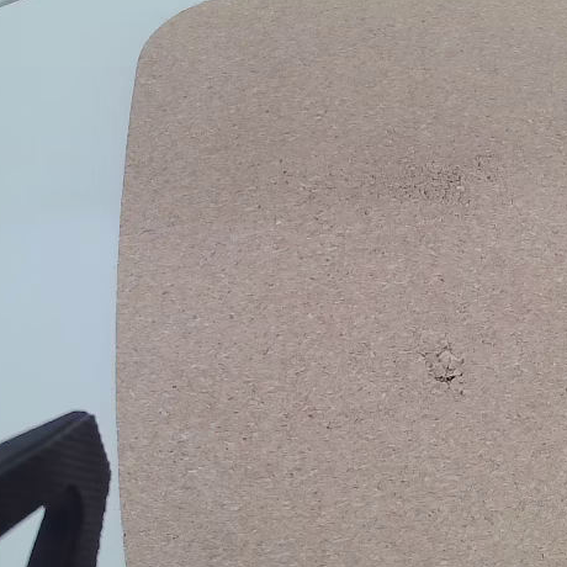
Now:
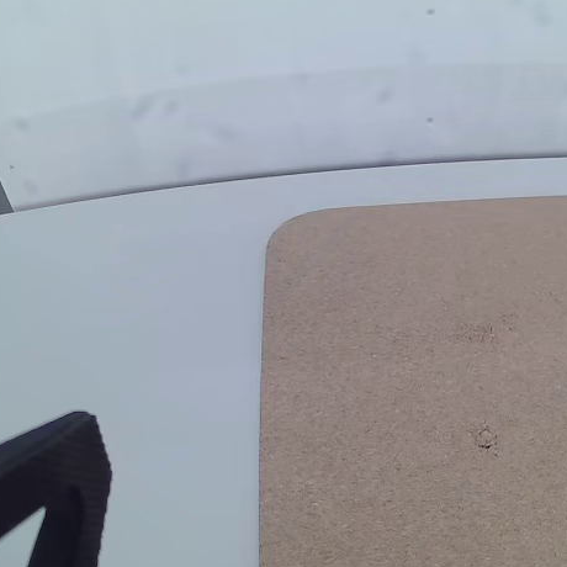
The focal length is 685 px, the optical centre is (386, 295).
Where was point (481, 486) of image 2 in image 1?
[437, 446]
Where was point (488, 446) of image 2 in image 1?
[450, 379]
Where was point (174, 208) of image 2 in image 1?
[33, 21]
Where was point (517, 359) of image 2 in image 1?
[497, 229]
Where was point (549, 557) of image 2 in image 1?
[533, 561]
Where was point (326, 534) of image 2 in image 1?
[209, 520]
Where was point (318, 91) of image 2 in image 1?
out of view
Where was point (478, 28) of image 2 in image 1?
out of view
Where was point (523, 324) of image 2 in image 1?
[508, 171]
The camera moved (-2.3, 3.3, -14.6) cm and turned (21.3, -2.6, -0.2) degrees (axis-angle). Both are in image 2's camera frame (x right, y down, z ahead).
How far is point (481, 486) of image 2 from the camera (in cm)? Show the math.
In image 1: (437, 446)
Lens distortion: too large to triangulate
Depth ~ 33.9 cm
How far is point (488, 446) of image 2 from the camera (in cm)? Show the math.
In image 1: (450, 379)
Lens distortion: small
Without the rotation = (450, 379) rotated by (-21.3, 2.6, 0.2) degrees = (491, 665)
Parallax in y = 665 - 446 = 219 px
Pixels from centre = 665 - 295 = 370 px
Depth = (focal length * move down - pixels from centre * move ahead) / parallax = (685 * 3.3 - 370 * (-14.6)) / 219 = (2260.5 - (-5402)) / 219 = 7662.5 / 219 = 35.0 cm
